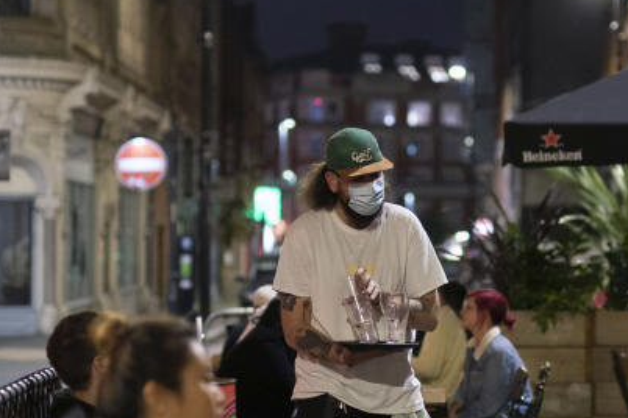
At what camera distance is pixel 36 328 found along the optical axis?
36.4 metres

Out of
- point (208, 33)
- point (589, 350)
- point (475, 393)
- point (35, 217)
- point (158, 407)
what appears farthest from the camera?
point (35, 217)

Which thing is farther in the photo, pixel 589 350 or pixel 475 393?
pixel 589 350

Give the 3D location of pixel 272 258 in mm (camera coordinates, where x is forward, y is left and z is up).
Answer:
(39858, 937, -1123)

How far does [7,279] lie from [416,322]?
3015cm

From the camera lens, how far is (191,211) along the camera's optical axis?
6205 cm

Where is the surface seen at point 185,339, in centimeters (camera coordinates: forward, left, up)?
(404, 30, -30)

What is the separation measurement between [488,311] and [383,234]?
13.4 ft

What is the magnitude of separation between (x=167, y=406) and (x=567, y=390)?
33.1 ft

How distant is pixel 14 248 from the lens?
120 ft

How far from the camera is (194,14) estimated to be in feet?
211

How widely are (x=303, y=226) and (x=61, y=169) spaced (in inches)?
1186

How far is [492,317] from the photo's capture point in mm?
11183

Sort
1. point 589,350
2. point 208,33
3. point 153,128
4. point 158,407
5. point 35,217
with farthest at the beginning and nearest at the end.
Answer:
1. point 153,128
2. point 35,217
3. point 208,33
4. point 589,350
5. point 158,407

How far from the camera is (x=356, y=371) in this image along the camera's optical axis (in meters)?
7.08

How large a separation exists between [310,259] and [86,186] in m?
34.7

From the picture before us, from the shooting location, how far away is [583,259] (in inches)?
597

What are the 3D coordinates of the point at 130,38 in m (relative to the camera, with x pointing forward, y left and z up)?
(46.72, 4.82, 4.50)

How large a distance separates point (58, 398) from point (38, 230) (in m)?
30.7

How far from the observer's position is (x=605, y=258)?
1455cm

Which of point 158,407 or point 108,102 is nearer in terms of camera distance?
point 158,407

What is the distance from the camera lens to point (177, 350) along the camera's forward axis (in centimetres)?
401
